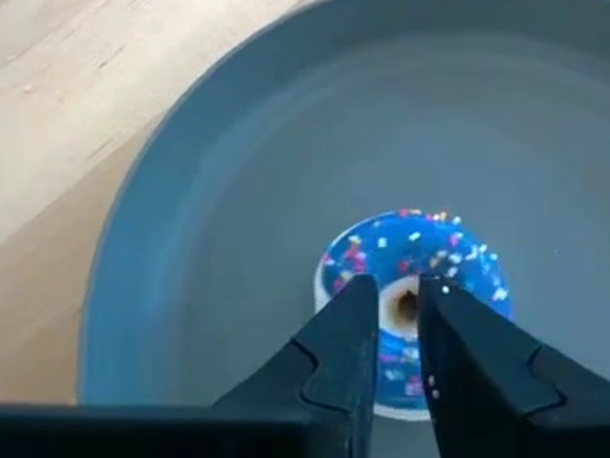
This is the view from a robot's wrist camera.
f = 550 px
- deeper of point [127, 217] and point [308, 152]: Point [308, 152].
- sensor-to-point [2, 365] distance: 143 mm.
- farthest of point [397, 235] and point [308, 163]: Point [308, 163].
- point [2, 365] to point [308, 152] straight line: 96 mm.
